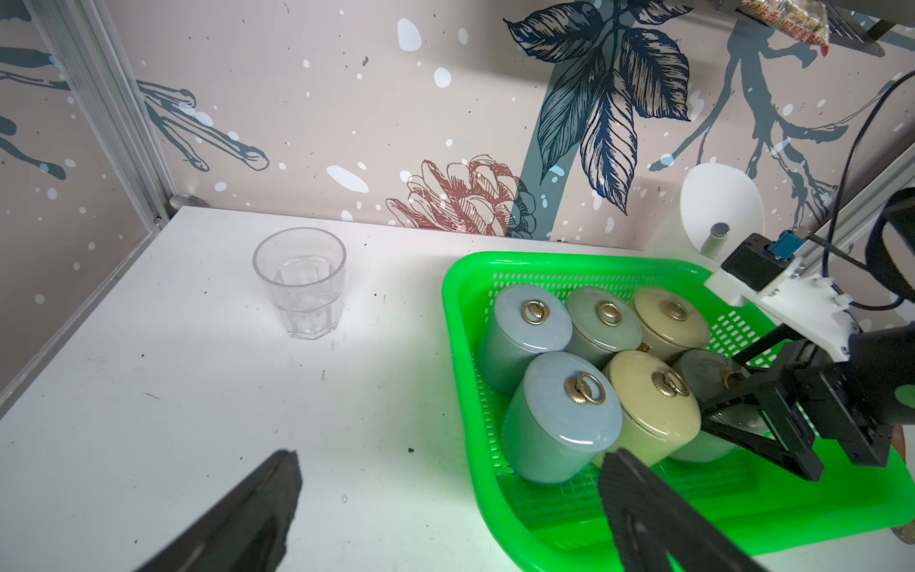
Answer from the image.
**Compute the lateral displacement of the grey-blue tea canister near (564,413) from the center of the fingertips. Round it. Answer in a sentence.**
The horizontal offset in the image from the tool tip to the grey-blue tea canister near (564,413) is 8 centimeters right.

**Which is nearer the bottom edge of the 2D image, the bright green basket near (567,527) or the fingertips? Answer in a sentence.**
The bright green basket near (567,527) is nearer the bottom of the 2D image than the fingertips.

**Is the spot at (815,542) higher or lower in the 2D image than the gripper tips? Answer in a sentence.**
The spot at (815,542) is lower in the 2D image.

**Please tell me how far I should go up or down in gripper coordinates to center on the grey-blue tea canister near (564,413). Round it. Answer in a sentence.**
The gripper's vertical error to the grey-blue tea canister near (564,413), expressed in its own frame, is 9 centimeters down.

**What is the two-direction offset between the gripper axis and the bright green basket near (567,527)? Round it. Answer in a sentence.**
To center the bright green basket near (567,527) on the tool axis, the gripper moves 10 centimeters right and 21 centimeters down.

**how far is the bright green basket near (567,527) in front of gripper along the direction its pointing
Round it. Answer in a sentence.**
Ignoring sideways offset, the bright green basket near (567,527) is ahead of the fingertips along the gripper's axis by 9 centimeters.

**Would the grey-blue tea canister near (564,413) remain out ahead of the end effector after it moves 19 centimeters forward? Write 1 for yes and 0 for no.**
0

